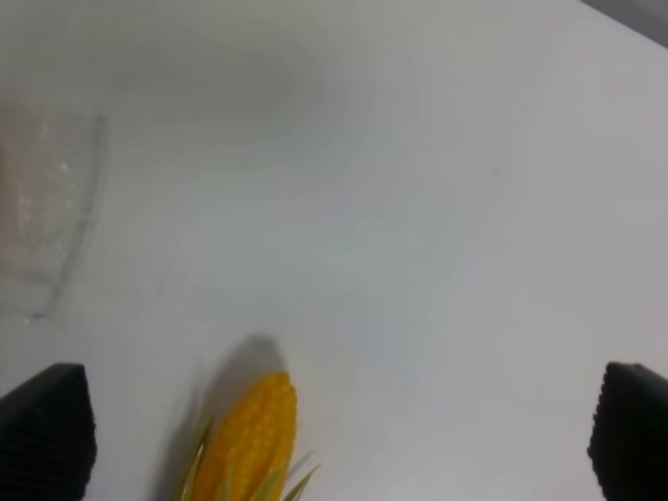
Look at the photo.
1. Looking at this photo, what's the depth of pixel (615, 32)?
Approx. 33.0 cm
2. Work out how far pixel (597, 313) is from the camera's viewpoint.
Approx. 32.6 cm
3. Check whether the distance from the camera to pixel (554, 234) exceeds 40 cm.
No
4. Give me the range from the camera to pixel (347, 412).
Approx. 30.8 cm
